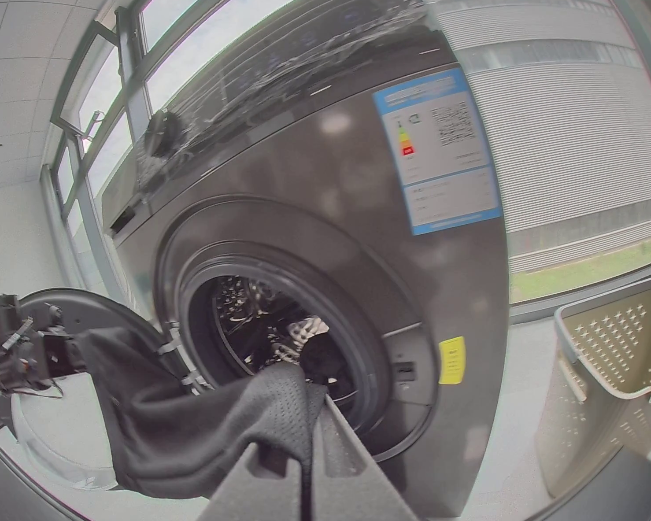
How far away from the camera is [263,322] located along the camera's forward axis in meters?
0.627

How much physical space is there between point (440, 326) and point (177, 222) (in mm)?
313

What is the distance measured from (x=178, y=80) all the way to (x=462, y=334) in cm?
179.5

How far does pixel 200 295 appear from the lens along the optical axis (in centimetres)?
32.0

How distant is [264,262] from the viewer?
23.0 centimetres

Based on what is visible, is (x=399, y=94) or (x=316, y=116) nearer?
(x=399, y=94)

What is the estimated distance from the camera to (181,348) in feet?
1.171

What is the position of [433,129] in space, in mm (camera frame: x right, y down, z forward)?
(76, -91, 141)

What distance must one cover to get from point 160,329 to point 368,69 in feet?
1.609

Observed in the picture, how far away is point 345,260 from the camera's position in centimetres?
19.9

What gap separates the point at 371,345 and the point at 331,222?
126mm

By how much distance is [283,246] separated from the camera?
0.219m

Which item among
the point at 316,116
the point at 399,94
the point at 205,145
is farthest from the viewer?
the point at 205,145

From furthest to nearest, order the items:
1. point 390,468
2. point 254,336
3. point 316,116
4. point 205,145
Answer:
point 254,336 > point 390,468 > point 205,145 > point 316,116

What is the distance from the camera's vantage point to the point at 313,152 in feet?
0.568

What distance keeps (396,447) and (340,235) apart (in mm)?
286

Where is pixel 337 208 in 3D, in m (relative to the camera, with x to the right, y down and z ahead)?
(0.010, -0.042, 0.182)

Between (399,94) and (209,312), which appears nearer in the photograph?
(399,94)

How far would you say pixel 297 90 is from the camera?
15.6 cm

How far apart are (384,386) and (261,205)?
22.6 cm

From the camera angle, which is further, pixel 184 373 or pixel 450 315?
pixel 184 373

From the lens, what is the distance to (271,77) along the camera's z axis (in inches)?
6.02

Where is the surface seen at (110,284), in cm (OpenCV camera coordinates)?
(-225.9, 24.3, 178.1)
